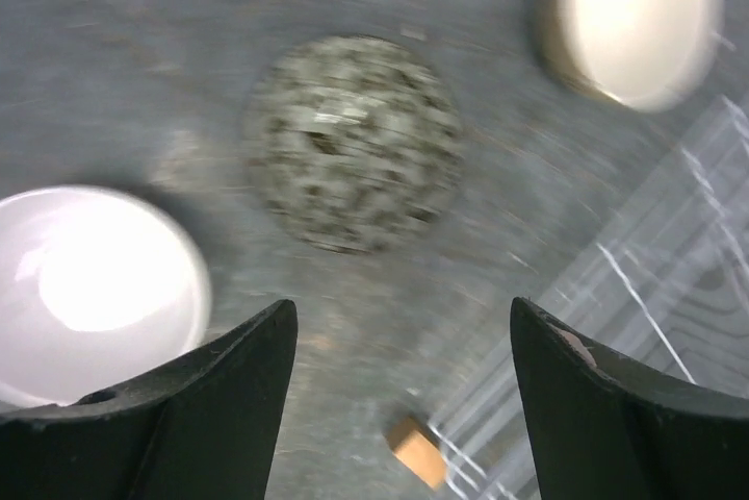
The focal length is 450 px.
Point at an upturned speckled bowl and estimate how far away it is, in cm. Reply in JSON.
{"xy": [352, 141], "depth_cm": 28.6}
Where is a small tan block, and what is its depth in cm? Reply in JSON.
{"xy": [419, 450], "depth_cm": 33.0}
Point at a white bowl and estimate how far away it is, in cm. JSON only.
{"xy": [73, 285], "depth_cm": 25.2}
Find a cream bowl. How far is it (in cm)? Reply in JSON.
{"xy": [636, 46], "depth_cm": 31.3}
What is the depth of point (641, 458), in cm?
6.6
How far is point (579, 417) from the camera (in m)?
0.09
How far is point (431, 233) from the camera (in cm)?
32.7
